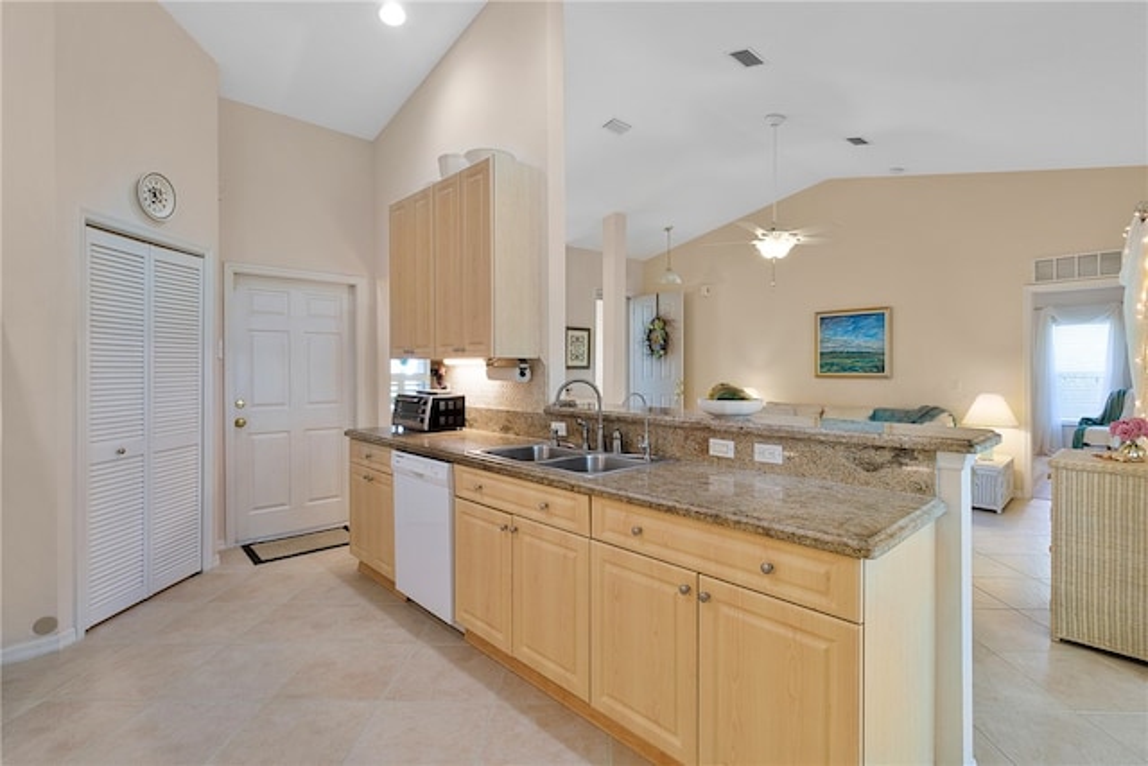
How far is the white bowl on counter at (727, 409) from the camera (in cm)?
235.7
